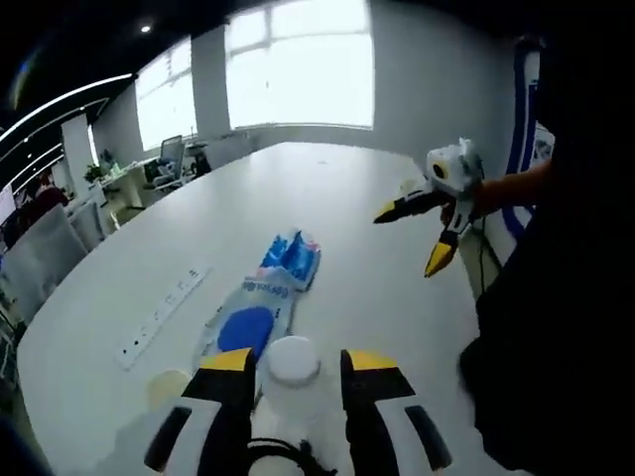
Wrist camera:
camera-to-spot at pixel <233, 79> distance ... 70.9 inches
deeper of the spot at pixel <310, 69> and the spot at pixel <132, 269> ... the spot at pixel <310, 69>
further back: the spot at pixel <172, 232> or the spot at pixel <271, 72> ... the spot at pixel <271, 72>
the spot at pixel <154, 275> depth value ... 16.8 inches
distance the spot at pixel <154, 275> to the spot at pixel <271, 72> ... 92.1 inches
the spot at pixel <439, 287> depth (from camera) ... 14.6 inches
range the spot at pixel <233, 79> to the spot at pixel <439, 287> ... 111.7 inches
